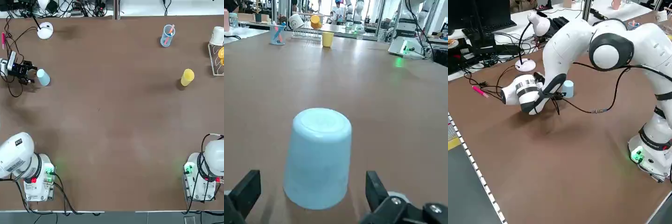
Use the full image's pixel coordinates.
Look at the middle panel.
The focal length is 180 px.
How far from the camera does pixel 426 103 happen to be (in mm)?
492

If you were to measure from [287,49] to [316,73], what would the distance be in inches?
16.25

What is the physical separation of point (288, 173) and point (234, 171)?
74 mm

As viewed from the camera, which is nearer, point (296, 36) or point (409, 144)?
point (409, 144)

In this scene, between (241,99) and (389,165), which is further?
(241,99)

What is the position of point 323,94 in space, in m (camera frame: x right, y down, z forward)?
(-0.030, -0.045, 0.457)

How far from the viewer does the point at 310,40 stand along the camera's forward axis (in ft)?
4.299

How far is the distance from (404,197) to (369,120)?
26.6cm

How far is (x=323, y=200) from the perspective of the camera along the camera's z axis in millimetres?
183

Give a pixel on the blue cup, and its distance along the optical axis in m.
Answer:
(319,159), 0.164 m

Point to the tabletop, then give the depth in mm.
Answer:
(230, 107), 335 mm

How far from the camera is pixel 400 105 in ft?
1.502

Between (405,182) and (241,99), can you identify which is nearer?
(405,182)

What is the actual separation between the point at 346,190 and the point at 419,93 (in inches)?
17.75

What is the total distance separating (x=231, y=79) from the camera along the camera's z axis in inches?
18.07

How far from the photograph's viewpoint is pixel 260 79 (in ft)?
1.601

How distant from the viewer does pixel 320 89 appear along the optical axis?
0.480m

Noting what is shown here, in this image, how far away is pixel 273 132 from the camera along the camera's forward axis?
0.287 meters

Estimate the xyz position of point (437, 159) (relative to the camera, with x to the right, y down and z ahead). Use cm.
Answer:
(15.8, 7.3, 28.9)
